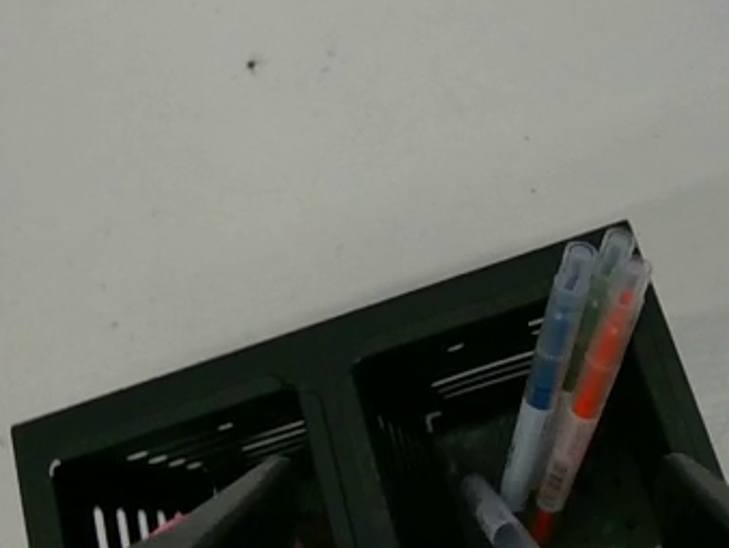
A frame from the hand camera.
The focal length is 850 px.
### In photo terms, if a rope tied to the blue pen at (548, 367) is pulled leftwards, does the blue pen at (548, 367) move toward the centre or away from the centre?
toward the centre

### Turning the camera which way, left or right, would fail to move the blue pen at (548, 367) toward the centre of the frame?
left

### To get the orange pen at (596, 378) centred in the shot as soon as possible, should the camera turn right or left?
right

